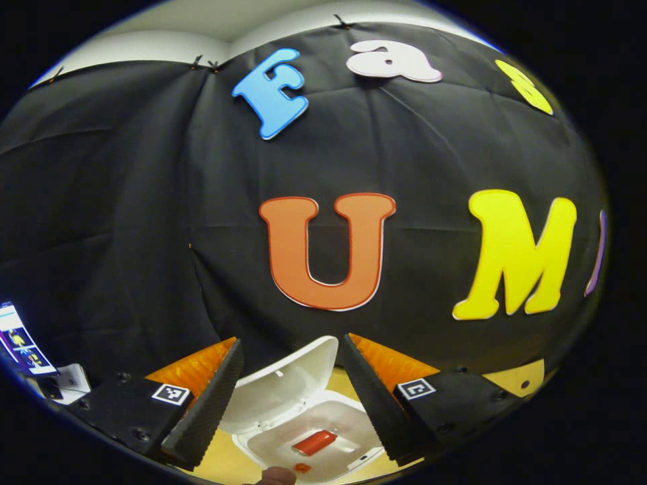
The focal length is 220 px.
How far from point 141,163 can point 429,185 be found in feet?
2.46

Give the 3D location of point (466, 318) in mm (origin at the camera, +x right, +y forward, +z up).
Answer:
(305, 349, -173)

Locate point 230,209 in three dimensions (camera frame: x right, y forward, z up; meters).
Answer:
(-0.239, 0.518, 0.099)

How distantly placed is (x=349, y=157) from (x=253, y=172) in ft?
0.77

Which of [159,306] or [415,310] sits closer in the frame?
[415,310]

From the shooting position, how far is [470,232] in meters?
0.33

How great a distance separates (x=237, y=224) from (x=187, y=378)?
492 millimetres

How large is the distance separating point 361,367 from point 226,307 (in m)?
0.60

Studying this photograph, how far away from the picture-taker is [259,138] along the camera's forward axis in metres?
0.46

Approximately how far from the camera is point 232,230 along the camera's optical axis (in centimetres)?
52.5

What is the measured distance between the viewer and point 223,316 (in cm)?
60.1

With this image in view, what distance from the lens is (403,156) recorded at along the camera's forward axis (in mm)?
361

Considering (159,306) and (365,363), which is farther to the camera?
(159,306)

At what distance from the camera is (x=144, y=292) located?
0.46 meters

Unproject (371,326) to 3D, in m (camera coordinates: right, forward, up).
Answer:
(0.109, 0.434, -0.207)

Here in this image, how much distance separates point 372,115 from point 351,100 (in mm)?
65

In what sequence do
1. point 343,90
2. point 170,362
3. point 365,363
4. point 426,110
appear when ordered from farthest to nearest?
point 170,362 → point 343,90 → point 426,110 → point 365,363

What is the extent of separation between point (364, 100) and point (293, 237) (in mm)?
382

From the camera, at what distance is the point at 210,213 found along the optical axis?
543mm

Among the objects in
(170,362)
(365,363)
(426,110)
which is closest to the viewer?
(365,363)

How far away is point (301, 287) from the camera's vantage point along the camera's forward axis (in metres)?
0.48

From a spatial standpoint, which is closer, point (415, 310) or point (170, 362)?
point (415, 310)

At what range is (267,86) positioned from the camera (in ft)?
1.38
